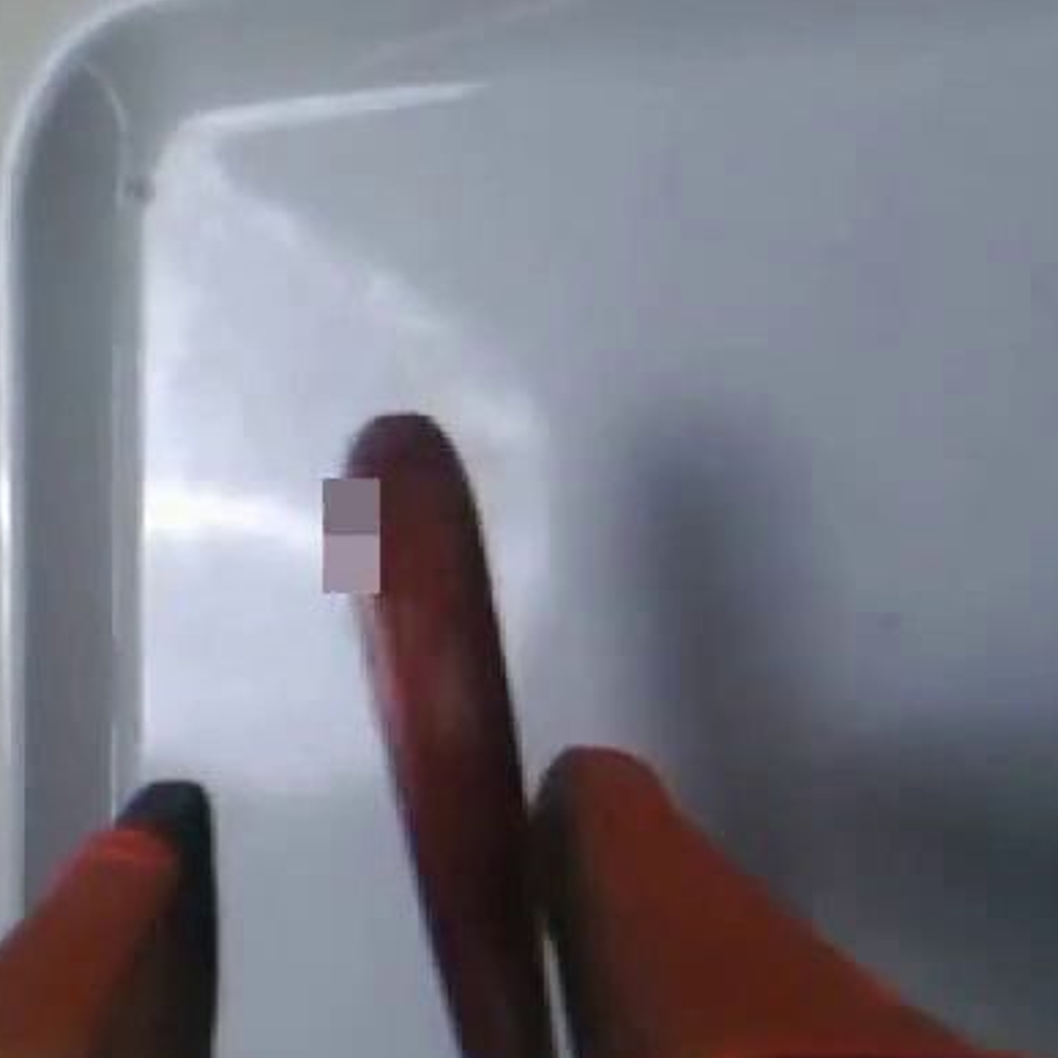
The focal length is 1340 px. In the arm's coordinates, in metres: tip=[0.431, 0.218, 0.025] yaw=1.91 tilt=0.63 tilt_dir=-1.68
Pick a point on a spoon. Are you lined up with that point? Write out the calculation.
Spoon: at (444, 665)
Where the gripper would land if lowered vertically: (585, 773)
Error right in the picture ≈ 0.013 m, ignoring height (the point only appears left of the landing spot because of the viewpoint)
Error up in the picture ≈ 0.024 m
Picture right, in the arm's axes = (cos(yaw), sin(yaw)) = (cos(1.91), sin(1.91)) = (-0.333, 0.943)
Picture up, in the arm's axes = (-sin(yaw), cos(yaw)) = (-0.943, -0.333)
Move = error right · picture right + error up · picture up = 0.013 · (-0.333, 0.943) + 0.024 · (-0.943, -0.333) = (-0.027, 0.004) m
New position = tip + move = (0.431, 0.218) + (-0.027, 0.004) = (0.404, 0.222) m
Distance to move = √((-0.027)² + 0.004²) = 0.027 m
Lined up (within 0.02 m)? 0.027 ≥ 0.02, so no
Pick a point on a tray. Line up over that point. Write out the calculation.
Tray: at (66, 323)
Where the gripper would land if lowered vertically: (585, 773)
Error right in the picture ≈ -0.079 m
Error up in the picture ≈ 0.051 m
Picture right, in the arm's axes = (cos(yaw), sin(yaw)) = (cos(1.91), sin(1.91)) = (-0.333, 0.943)
Picture up, in the arm's axes = (-sin(yaw), cos(yaw)) = (-0.943, -0.333)
Move = error right · picture right + error up · picture up = -0.079 · (-0.333, 0.943) + 0.051 · (-0.943, -0.333) = (-0.022, -0.091) m
New position = tip + move = (0.431, 0.218) + (-0.022, -0.091) = (0.409, 0.127) m
Distance to move = √((-0.022)² + (-0.091)²) = 0.094 m
Lined up before moving (within 0.02 m)? 0.094 ≥ 0.02, so no
